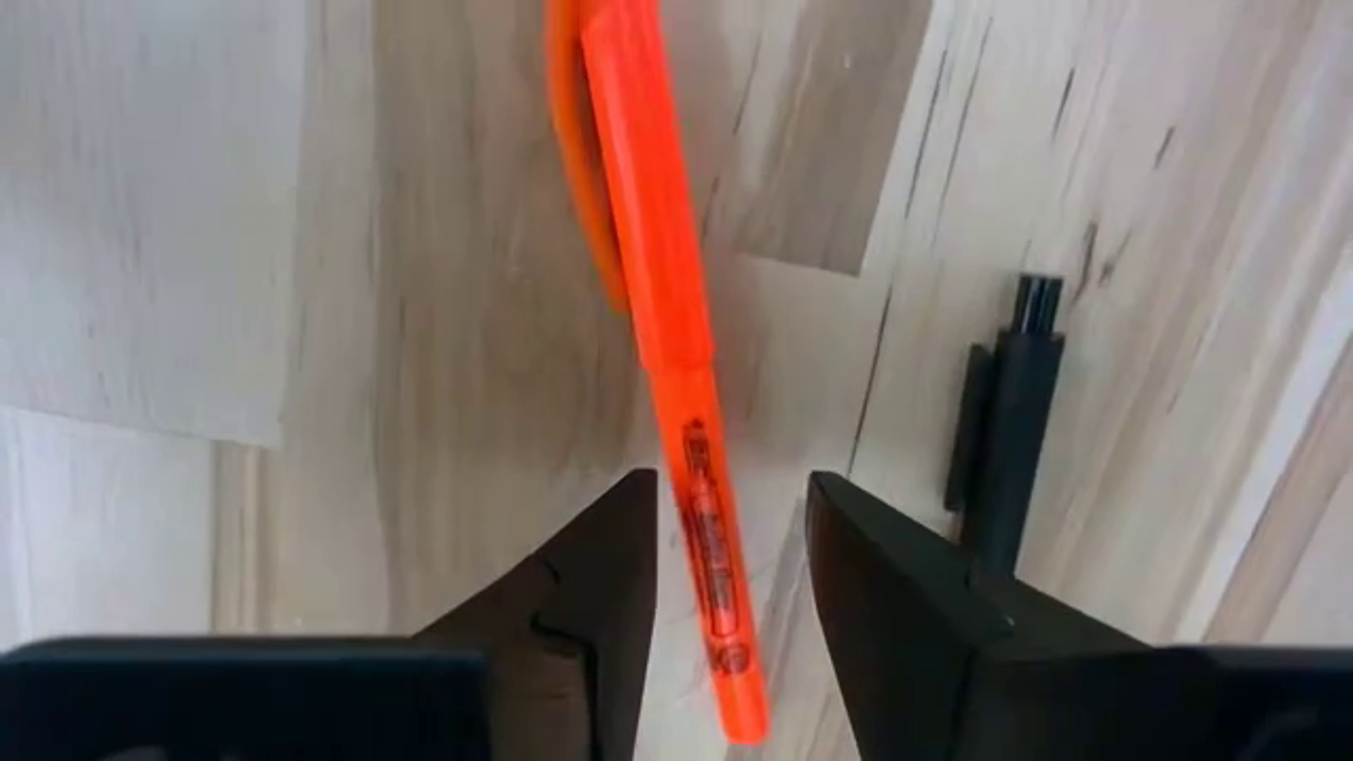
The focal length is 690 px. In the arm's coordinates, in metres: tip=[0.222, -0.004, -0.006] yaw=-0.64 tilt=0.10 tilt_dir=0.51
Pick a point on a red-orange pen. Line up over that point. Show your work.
Red-orange pen: pixel (675, 381)
Where the gripper would land: (744, 505)
Offset right in the image ≈ -0.011 m
Offset up in the image ≈ 0.022 m
Image right, in the arm's axes = (cos(yaw), sin(yaw)) = (cos(-0.64), sin(-0.64)) = (0.802, -0.597)
Image up, in the arm's axes = (-sin(yaw), cos(yaw)) = (0.597, 0.802)
Move = offset right · image right + offset up · image up = -0.011 · (0.802, -0.597) + 0.022 · (0.597, 0.802) = (0.004, 0.024) m
New position = tip + move = (0.222, -0.004) + (0.004, 0.024) = (0.226, 0.020) m
Length of the move = √(0.004² + 0.024²) = 0.024 m
Lined up to begin with (within 0.02 m)? 0.024 ≥ 0.02, so no
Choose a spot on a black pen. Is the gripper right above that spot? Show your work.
Black pen: pixel (1011, 423)
Where the gripper would land: (744, 505)
Offset right in the image ≈ 0.044 m
Offset up in the image ≈ 0.011 m
Image right, in the arm's axes = (cos(yaw), sin(yaw)) = (cos(-0.64), sin(-0.64)) = (0.802, -0.597)
Image up, in the arm's axes = (-sin(yaw), cos(yaw)) = (0.597, 0.802)
Move = offset right · image right + offset up · image up = 0.044 · (0.802, -0.597) + 0.011 · (0.597, 0.802) = (0.042, -0.017) m
New position = tip + move = (0.222, -0.004) + (0.042, -0.017) = (0.264, -0.021) m
Length of the move = √(0.042² + (-0.017)²) = 0.045 m
Lined up (within 0.02 m)? 0.045 ≥ 0.02, so no
